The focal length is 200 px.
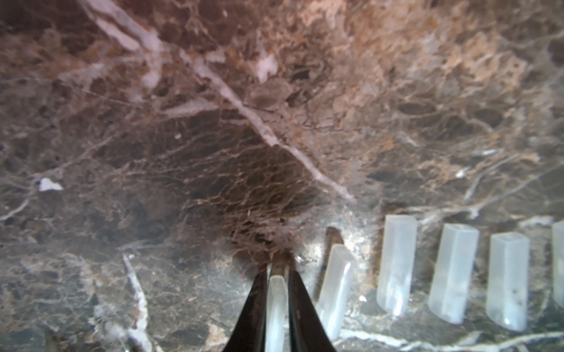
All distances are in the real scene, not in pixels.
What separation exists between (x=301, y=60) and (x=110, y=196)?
95 mm

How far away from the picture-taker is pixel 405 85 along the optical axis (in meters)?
0.07

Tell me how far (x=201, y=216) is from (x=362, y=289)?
0.09 m

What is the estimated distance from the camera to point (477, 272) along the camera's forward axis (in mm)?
97

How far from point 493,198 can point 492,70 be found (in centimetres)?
5.1

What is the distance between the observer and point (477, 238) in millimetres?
92

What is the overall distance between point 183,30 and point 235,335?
96 mm

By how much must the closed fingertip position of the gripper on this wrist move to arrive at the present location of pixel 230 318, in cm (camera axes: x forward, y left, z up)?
(0.7, 2.4, -2.2)

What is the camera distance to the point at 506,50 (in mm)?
72

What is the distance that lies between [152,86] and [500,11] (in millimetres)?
127

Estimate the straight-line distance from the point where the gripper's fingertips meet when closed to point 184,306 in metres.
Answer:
0.05

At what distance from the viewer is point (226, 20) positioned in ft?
0.23

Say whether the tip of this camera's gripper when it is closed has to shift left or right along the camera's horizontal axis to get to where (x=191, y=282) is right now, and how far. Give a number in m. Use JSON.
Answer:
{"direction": "left", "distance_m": 0.042}

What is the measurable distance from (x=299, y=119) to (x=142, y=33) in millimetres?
63

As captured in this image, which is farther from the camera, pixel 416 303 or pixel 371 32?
pixel 416 303

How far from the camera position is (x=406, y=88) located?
0.07 m

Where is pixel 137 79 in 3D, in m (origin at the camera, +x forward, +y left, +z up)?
(0.073, 0.052, 0.032)

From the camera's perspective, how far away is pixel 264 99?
0.08 meters

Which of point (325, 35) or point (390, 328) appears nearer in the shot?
point (325, 35)

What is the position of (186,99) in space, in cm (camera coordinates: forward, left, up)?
(7.5, 3.4, 2.5)

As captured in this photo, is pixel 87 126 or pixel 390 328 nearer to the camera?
pixel 87 126

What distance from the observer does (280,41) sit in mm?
71

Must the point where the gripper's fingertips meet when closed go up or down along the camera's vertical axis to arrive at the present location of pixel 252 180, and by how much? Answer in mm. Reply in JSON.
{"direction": "up", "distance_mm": 47}

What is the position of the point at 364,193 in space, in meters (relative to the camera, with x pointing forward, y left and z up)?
(0.086, -0.038, -0.009)

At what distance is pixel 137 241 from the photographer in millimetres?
91
